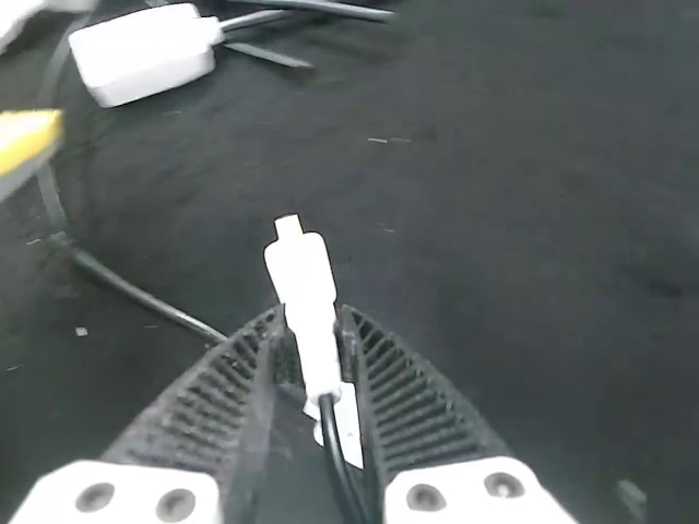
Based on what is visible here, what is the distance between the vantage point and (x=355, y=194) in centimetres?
22.6

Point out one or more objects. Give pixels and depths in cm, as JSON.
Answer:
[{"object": "white plug", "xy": [299, 289], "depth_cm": 11.7}]

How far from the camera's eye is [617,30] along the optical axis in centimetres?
25.0

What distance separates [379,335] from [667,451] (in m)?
0.17

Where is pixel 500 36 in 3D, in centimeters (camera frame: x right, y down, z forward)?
(7.8, -10.8, 24.6)

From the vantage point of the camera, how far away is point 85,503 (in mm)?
70

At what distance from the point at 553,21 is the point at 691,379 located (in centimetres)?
18.0

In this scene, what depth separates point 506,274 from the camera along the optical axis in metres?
0.22

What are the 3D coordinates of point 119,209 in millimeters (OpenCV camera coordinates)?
(-99, -21, 220)

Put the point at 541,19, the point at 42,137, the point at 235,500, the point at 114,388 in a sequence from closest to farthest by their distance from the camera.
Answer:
the point at 235,500, the point at 42,137, the point at 114,388, the point at 541,19

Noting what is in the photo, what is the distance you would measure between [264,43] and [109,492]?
216 mm

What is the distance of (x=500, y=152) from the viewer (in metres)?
0.23

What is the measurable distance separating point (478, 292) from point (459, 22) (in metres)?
0.13

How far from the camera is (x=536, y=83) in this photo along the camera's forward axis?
0.24 meters

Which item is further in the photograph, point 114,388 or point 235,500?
point 114,388

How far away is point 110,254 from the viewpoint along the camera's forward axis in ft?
0.71

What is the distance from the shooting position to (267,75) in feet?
0.77

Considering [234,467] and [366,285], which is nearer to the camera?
[234,467]
